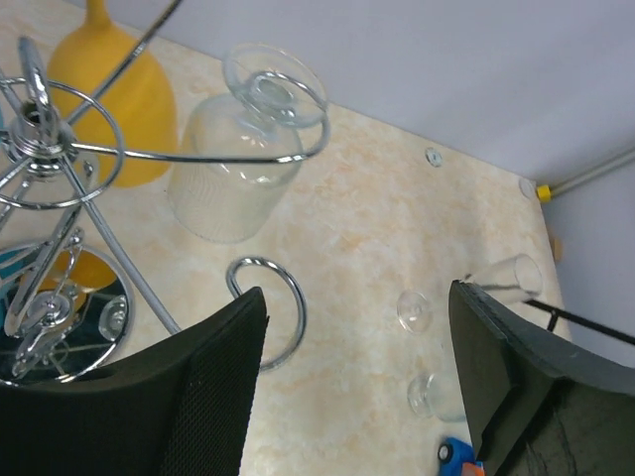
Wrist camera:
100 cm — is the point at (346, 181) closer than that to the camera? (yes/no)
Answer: Yes.
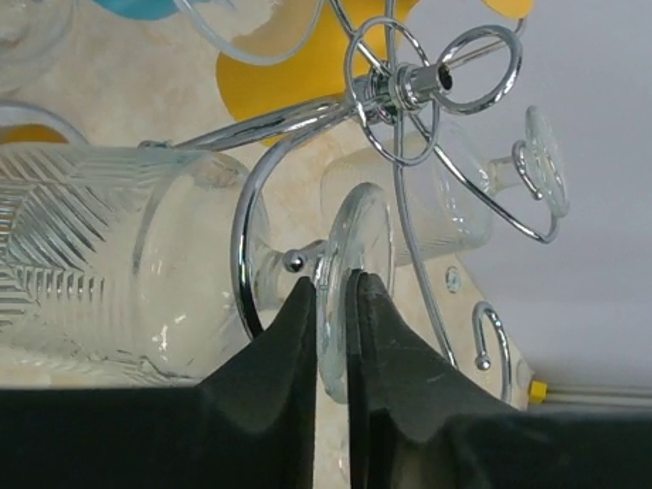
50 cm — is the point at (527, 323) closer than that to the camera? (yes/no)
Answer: No.
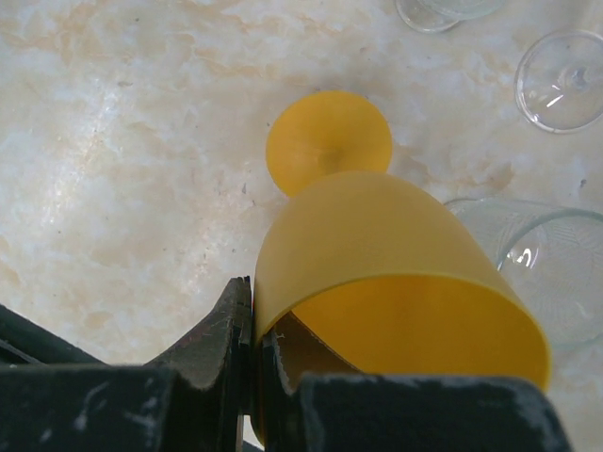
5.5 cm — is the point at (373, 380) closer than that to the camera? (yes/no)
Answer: Yes.
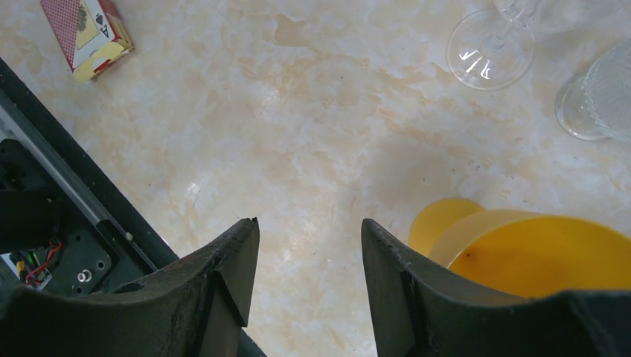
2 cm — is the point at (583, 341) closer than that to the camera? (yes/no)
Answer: No.
